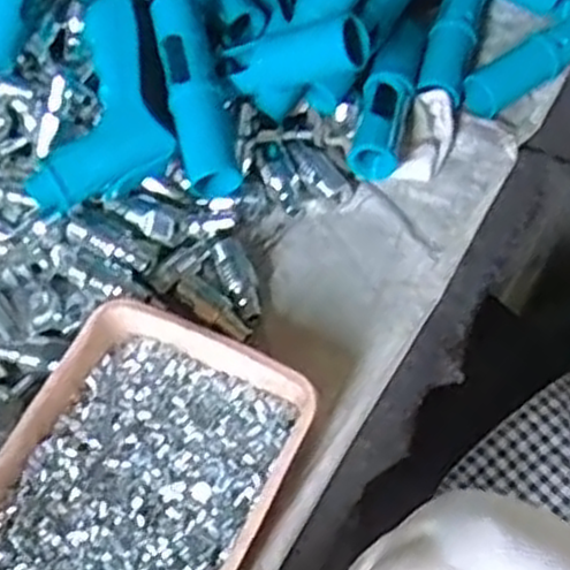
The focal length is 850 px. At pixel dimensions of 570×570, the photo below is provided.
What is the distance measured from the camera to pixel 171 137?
505mm

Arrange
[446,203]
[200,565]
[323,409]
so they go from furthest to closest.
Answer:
[446,203] → [323,409] → [200,565]

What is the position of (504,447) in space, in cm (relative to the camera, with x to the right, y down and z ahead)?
(15.1, 11.1, 56.8)

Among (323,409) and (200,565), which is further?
(323,409)

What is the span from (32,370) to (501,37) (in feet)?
1.27

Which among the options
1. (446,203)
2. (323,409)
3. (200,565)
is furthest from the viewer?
(446,203)

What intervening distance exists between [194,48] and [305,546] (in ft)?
0.95

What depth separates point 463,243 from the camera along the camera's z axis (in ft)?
1.71

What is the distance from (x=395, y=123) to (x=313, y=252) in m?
0.10

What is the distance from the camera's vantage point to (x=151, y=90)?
512 mm

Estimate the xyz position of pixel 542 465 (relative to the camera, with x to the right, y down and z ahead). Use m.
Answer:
(0.175, 0.122, 0.559)

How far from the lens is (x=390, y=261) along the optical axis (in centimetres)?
52.6

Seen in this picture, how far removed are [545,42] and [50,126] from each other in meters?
0.32

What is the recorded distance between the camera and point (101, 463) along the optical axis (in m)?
0.45

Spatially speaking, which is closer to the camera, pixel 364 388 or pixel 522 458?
pixel 364 388

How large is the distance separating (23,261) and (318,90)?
0.676ft

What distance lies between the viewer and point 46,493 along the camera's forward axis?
1.440 feet

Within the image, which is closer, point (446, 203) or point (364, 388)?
point (364, 388)

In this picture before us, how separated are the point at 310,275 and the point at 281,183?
6.3 cm

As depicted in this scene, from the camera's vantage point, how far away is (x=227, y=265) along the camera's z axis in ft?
1.69

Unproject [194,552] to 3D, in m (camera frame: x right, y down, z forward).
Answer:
(-0.046, 0.135, 0.420)

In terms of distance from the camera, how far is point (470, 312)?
1.708 feet

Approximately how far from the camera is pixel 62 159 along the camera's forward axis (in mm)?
498
